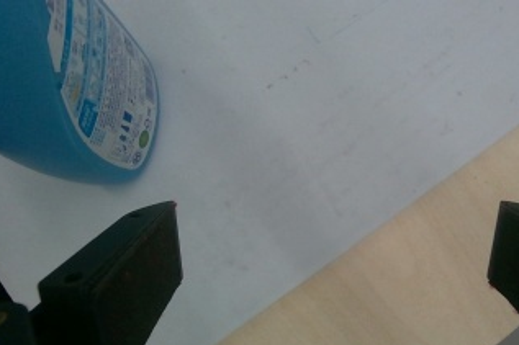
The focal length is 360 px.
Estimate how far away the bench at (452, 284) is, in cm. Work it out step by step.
Actual span ≈ 10.9 cm
Endpoints: (401, 213), (495, 344)
Span in pixels = sqrt((495 - 401)^2 + (344 - 213)^2) = 161 px
Distance from the camera = focal length * actual span / span in pixels = 360 * 10.9 / 161 = 24.4 cm
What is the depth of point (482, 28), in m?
0.252
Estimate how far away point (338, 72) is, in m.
0.253
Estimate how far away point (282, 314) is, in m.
0.247
